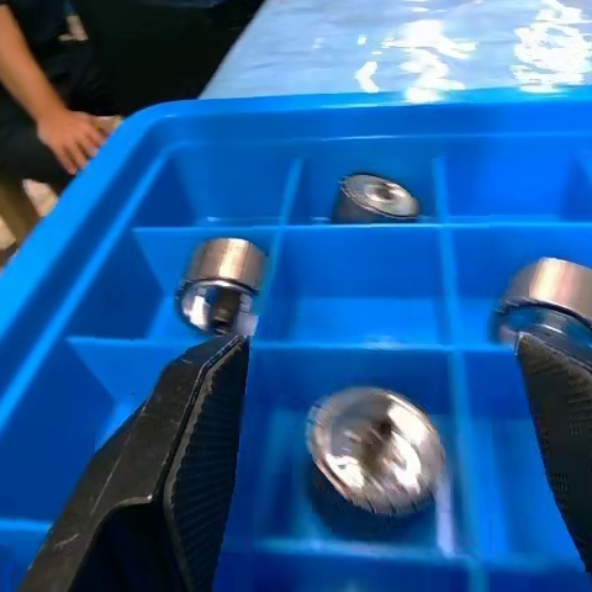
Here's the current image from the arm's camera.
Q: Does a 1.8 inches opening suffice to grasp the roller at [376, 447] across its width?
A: Yes
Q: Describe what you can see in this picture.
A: Four round metal parts sit in separate compartments of a blue divided tray, with black gripper fingers in the foreground and a person's arm and hand in the background.
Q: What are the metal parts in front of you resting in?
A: They are resting in a blue plastic tray divided into compartments.
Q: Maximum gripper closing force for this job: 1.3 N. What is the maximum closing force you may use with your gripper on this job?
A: The maximum closing force is 1.3 N.
